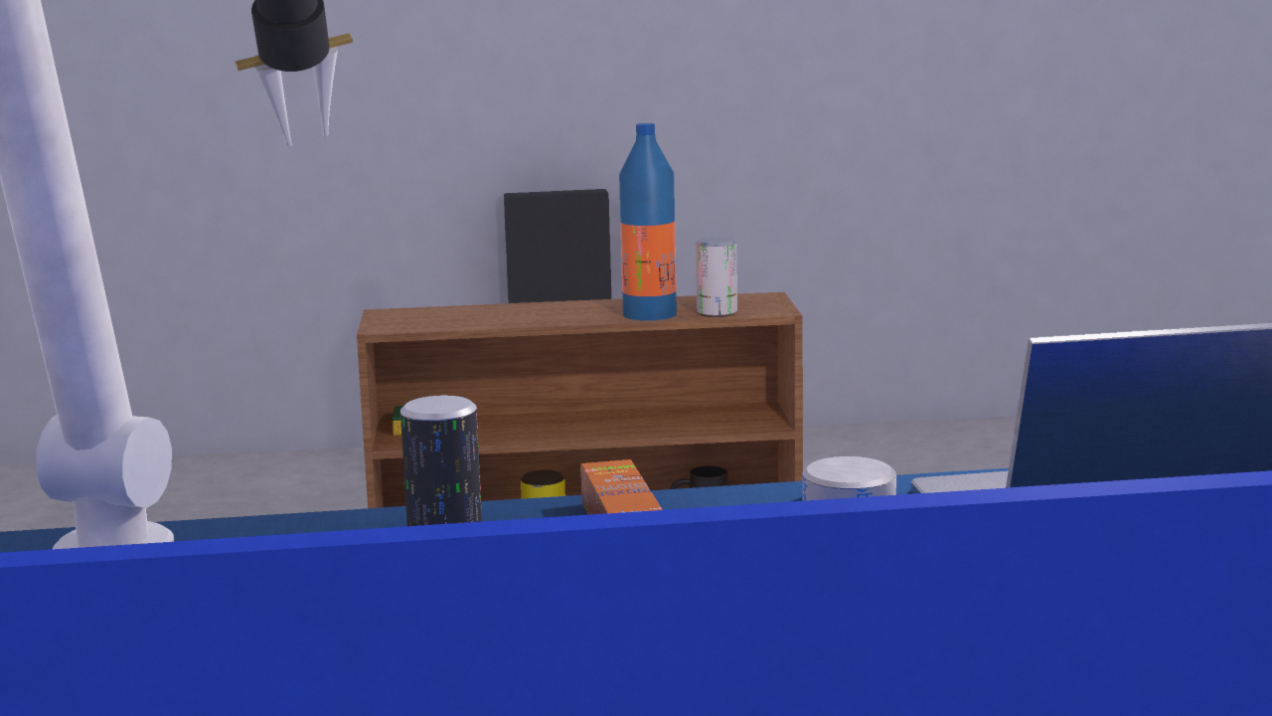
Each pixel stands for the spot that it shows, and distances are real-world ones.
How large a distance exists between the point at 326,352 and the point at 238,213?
17.23 inches

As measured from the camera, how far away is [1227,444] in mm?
1450

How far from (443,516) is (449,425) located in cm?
8.2

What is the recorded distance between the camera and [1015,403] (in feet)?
16.751

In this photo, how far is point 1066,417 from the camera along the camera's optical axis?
1.411m

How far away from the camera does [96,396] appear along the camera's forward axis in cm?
146.5

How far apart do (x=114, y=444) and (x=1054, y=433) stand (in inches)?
29.51

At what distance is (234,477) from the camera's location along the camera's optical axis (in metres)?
4.748

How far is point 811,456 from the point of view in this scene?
15.749 ft

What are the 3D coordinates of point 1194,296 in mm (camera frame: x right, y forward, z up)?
(1553, 5072, 170)

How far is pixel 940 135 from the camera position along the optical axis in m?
4.899

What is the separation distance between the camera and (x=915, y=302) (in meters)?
5.009

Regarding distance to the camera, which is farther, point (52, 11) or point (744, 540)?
point (52, 11)

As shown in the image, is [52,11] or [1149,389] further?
[52,11]

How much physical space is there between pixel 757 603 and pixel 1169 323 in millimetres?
4459

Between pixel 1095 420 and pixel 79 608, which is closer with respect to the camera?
pixel 79 608

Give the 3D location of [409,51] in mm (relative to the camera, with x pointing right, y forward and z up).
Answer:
(-586, 4727, 794)
